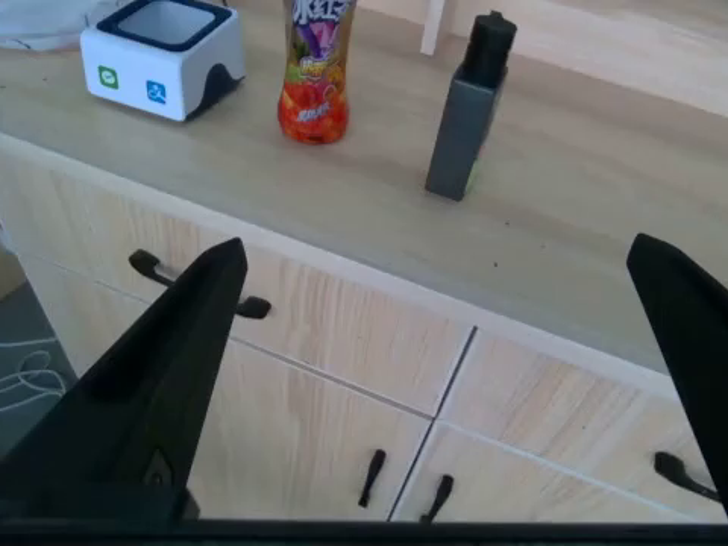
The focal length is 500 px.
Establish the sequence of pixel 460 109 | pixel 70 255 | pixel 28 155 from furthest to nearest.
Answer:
pixel 70 255, pixel 28 155, pixel 460 109

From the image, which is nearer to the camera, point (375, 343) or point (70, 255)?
point (375, 343)

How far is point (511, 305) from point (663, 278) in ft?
0.83

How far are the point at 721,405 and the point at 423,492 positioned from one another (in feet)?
1.75

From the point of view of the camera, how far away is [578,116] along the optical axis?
1.879ft

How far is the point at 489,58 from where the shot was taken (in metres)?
0.33

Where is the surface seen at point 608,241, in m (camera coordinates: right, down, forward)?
(0.214, -0.027, 0.418)

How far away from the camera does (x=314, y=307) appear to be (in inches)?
15.64

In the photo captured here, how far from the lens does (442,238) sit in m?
0.39

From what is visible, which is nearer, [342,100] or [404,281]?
[404,281]

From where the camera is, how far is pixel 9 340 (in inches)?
54.60

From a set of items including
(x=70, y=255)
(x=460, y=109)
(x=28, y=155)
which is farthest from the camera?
(x=70, y=255)

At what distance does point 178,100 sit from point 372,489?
485 mm

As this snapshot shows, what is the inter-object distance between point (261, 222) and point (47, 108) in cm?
22.6

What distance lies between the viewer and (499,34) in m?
0.32

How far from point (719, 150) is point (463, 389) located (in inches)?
17.67

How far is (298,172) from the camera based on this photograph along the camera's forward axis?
0.43m

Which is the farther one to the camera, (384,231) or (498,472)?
(498,472)

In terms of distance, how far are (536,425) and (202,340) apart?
361 mm

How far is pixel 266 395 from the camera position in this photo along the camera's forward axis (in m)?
0.54

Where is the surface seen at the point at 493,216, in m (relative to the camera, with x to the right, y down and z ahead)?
(0.112, -0.049, 0.421)

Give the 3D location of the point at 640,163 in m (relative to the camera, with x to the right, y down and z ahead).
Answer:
(0.301, -0.120, 0.517)

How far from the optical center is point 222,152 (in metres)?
0.44
